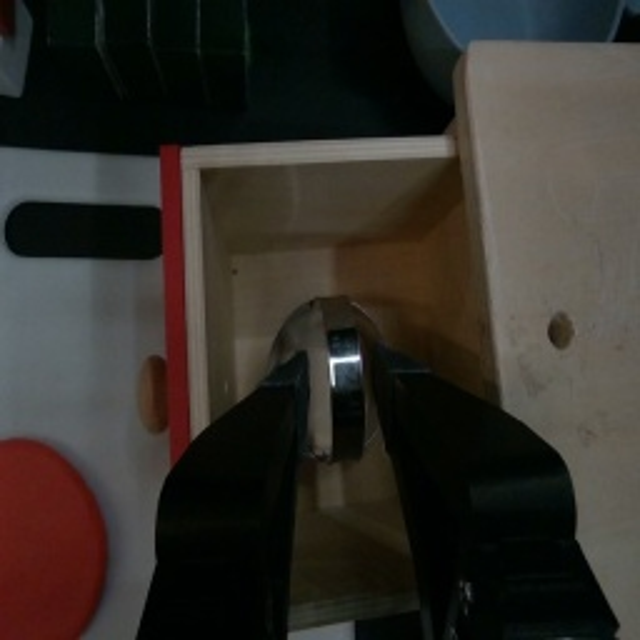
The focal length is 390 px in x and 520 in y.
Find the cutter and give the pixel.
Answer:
(333, 413)

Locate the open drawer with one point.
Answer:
[271, 246]

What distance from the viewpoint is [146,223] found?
0.184m

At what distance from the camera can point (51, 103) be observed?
18.3 centimetres

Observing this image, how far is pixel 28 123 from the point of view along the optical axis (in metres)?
0.181
